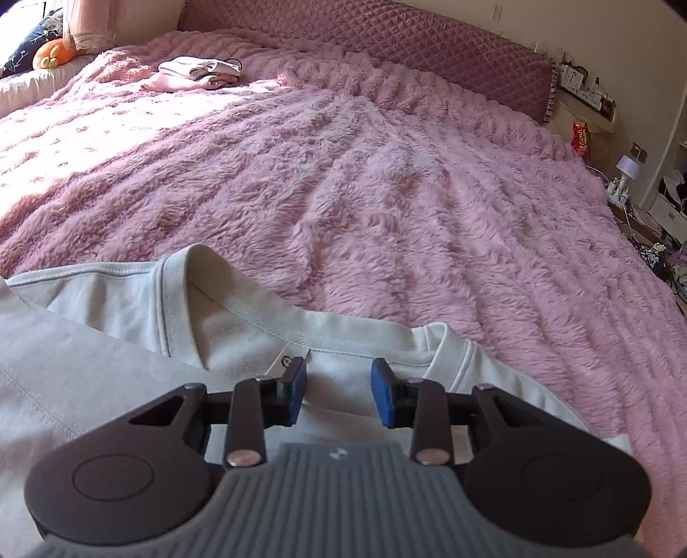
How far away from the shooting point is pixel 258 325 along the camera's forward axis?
0.188m

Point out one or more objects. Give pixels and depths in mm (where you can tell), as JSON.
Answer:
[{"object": "neckline", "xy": [257, 309], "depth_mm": 196}, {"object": "quilted headboard", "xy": [386, 38], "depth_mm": 1176}, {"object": "orange plush toy", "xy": [51, 53]}]

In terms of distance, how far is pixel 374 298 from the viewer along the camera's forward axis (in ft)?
0.740

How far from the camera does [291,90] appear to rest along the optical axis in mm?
897

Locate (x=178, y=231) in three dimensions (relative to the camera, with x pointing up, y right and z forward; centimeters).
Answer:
(4.6, -13.1, 23.9)

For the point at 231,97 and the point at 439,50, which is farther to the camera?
the point at 439,50

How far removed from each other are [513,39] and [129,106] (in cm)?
184.9

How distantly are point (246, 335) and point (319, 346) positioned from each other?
43mm

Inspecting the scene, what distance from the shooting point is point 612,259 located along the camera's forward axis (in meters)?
0.432

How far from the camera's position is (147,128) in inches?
17.21

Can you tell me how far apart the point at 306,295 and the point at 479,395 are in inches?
5.97

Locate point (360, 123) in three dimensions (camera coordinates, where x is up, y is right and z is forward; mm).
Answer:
(373, 49, 665)

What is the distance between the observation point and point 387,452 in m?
0.064

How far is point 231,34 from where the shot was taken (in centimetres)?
110.6

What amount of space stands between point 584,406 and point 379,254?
8.35 inches

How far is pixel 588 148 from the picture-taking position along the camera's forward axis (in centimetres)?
109.7

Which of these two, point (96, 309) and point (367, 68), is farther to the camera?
point (367, 68)

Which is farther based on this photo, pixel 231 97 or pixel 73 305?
pixel 231 97
